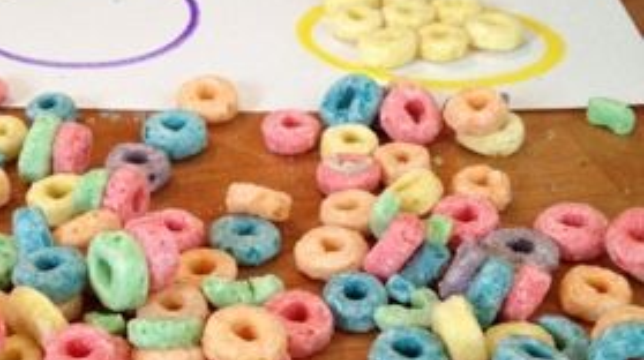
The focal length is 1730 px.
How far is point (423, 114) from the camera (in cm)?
38.7
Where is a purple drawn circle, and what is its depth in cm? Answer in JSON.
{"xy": [81, 63], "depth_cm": 42.3}
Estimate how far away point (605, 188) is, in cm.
37.1
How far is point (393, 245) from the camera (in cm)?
34.0
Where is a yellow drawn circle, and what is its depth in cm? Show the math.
Pixel: (442, 84)
Endpoints: (301, 42), (557, 63)
Apparent size = sqrt((557 - 301)^2 + (63 - 42)^2) = 257 px
Physical size: about 6.3 cm
Distance = focal length * physical size / apparent size = 1730 * 6.3 / 257 = 42.4 cm
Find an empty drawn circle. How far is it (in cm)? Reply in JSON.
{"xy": [84, 19], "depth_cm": 44.4}
